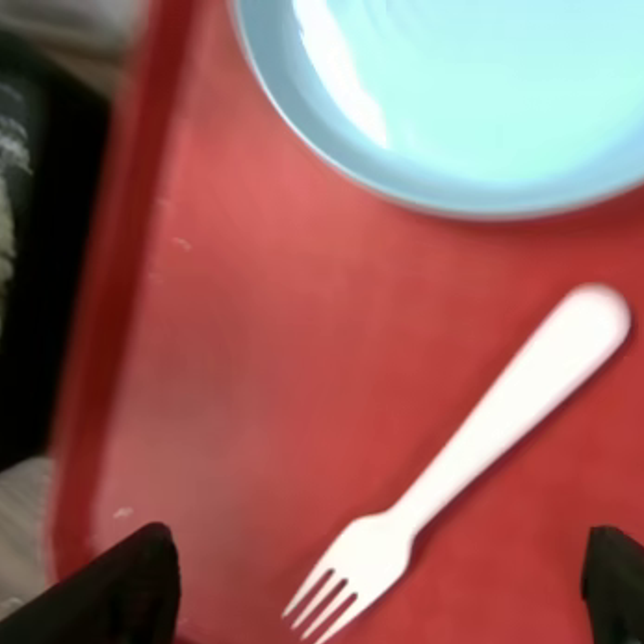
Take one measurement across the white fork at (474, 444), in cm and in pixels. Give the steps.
Real span ≈ 17.0 cm
Edge pixels: (299, 629), (619, 293)
Span in the image = sqrt((619 - 299)^2 + (629 - 293)^2) = 464 px
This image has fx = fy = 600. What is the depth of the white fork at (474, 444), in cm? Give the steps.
Depth = focal length * real span / span in the image = 600 * 17.0 / 464 = 22.0 cm
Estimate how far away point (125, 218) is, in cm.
23.6
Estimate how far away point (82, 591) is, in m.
0.069
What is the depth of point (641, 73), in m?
0.186
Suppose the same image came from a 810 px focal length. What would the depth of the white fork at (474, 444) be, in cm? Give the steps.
Depth = focal length * real span / span in the image = 810 * 17.0 / 464 = 29.7 cm
